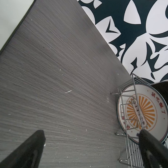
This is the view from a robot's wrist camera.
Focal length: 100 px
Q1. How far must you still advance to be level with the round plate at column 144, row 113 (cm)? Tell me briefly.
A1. Roughly 20.6 centimetres ahead of the tips.

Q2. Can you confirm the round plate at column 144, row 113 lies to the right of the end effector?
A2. Yes.

